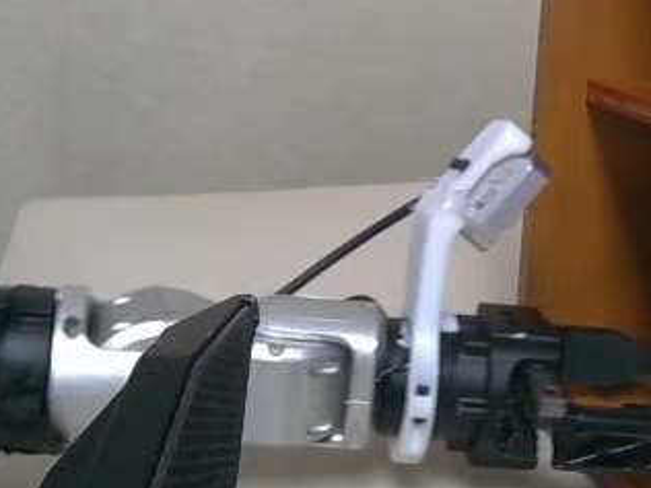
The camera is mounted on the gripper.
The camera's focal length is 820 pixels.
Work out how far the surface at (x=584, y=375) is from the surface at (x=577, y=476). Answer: 2.5 inches
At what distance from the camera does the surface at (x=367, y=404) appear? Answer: 11.4 inches
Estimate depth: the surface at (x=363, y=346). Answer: 11.3 inches
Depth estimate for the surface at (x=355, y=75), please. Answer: 33.7 inches
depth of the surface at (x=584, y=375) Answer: 11.7 inches
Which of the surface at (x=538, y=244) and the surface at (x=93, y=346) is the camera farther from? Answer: the surface at (x=538, y=244)
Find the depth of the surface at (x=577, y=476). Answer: 13.1 inches
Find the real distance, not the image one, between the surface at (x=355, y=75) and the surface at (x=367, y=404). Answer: 24.1 inches
